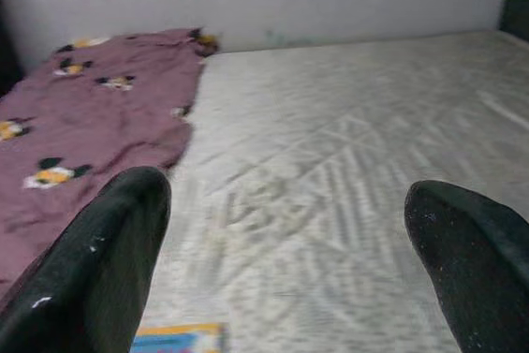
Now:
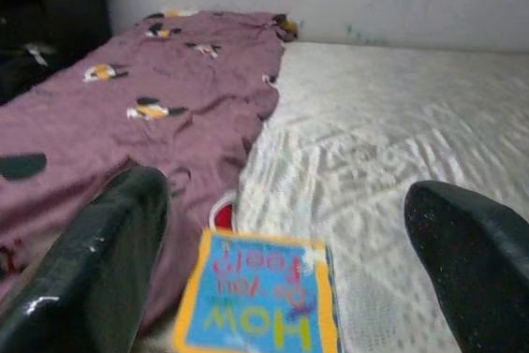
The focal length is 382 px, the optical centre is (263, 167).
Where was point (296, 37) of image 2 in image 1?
[217, 50]
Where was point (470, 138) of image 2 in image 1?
[381, 152]
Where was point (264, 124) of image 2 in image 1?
[172, 171]
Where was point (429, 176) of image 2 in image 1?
[335, 210]
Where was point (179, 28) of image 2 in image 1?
[90, 60]
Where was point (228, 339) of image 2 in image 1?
out of view
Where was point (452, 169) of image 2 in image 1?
[359, 196]
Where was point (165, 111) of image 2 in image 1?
[67, 174]
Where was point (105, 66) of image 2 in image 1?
[6, 123]
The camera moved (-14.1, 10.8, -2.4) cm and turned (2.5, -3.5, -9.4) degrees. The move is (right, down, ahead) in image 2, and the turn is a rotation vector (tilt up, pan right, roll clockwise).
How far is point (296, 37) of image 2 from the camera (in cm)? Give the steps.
Match in image 1: (217, 50)
Lens distortion: small
Without the rotation = (217, 50) rotated by (-2.5, 3.5, 9.4) degrees = (259, 64)
Parallax in x = 259 - 296 = -37 px
Pixels from centre = 259 - 263 = -4 px
Depth = (focal length × move right - pixels from centre × move ahead) / parallax = (382 × (-14.1) - (-4) × (-2.4)) / (-37) = (-5386.2 - 9.6) / (-37) = -5395.8 / (-37) = 145.8 cm
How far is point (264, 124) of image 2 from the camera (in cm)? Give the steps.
Match in image 1: (172, 171)
Lens distortion: small
Without the rotation = (172, 171) rotated by (-2.5, 3.5, 9.4) degrees = (195, 175)
Parallax in x = 195 - 264 = -69 px
Pixels from centre = 195 - 263 = -68 px
Depth = (focal length × move right - pixels from centre × move ahead) / parallax = (382 × (-14.1) - (-68) × (-2.4)) / (-69) = (-5386.2 - 163.2) / (-69) = -5549.4 / (-69) = 80.4 cm
